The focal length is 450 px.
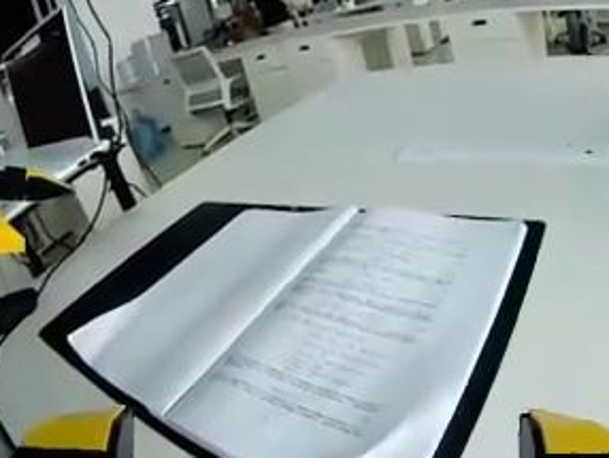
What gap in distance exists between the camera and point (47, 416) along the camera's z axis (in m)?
0.34

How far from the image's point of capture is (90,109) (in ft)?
2.09

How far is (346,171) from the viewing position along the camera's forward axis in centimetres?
62.3

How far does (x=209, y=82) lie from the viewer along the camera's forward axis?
3354mm

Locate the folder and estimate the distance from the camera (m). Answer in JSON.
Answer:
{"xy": [299, 333], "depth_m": 0.338}

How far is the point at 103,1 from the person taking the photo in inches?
155.87

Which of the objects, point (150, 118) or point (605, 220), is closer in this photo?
point (605, 220)

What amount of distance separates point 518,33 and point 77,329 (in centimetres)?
238.6

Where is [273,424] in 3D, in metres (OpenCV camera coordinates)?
(-0.020, 0.125, 0.268)

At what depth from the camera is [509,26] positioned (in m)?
2.02

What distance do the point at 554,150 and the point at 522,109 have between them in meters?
0.18

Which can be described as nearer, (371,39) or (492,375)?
(492,375)

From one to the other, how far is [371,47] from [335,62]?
1.777 feet

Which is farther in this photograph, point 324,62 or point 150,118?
point 150,118

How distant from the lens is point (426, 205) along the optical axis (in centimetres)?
47.7

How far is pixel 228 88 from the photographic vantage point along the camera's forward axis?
11.007 ft

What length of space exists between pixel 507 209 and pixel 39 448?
17.33 inches

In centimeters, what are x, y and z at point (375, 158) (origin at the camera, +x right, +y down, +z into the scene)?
(10.2, -10.1, 63.3)
